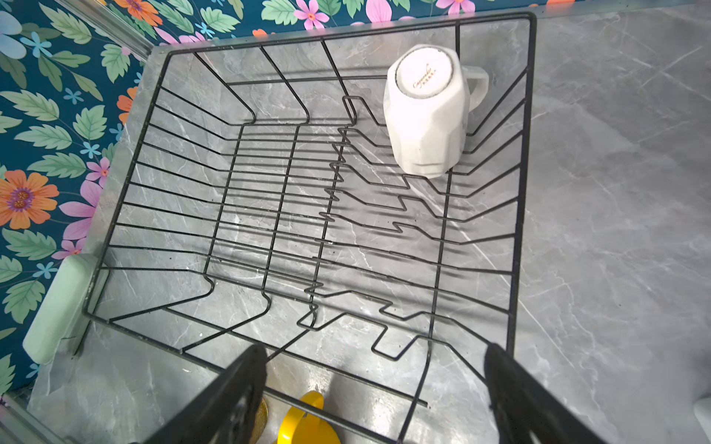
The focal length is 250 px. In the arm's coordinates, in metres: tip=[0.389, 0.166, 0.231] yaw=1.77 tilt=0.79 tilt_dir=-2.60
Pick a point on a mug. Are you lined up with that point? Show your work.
Mug: pixel (430, 100)
Where the gripper would land, going straight down: (425, 310)
Gap right in the picture ≈ 0.027 m
Gap up in the picture ≈ 0.153 m
Picture right, in the arm's axes = (cos(yaw), sin(yaw)) = (cos(1.77), sin(1.77)) = (-0.198, 0.980)
Picture up, in the arm's axes = (-sin(yaw), cos(yaw)) = (-0.980, -0.198)
Move = gap right × picture right + gap up × picture up = 0.027 × (-0.198, 0.980) + 0.153 × (-0.980, -0.198) = (-0.155, -0.004) m
Goal = tip + move = (0.389, 0.166) + (-0.155, -0.004) = (0.234, 0.162) m
Distance to move = √((-0.155)² + (-0.004)²) = 0.155 m
Lined up (within 0.02 m)? 0.155 ≥ 0.02, so no
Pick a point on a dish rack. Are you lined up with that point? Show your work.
Dish rack: pixel (277, 239)
Where the gripper would land, going straight down: (425, 310)
Gap right in the picture ≈ -0.211 m
Gap up in the picture ≈ 0.087 m
Picture right, in the arm's axes = (cos(yaw), sin(yaw)) = (cos(1.77), sin(1.77)) = (-0.198, 0.980)
Picture up, in the arm's axes = (-sin(yaw), cos(yaw)) = (-0.980, -0.198)
Move = gap right × picture right + gap up × picture up = -0.211 × (-0.198, 0.980) + 0.087 × (-0.980, -0.198) = (-0.043, -0.224) m
Goal = tip + move = (0.389, 0.166) + (-0.043, -0.224) = (0.346, -0.058) m
Distance to move = √((-0.043)² + (-0.224)²) = 0.228 m
Lined up (within 0.02 m)? 0.228 ≥ 0.02, so no
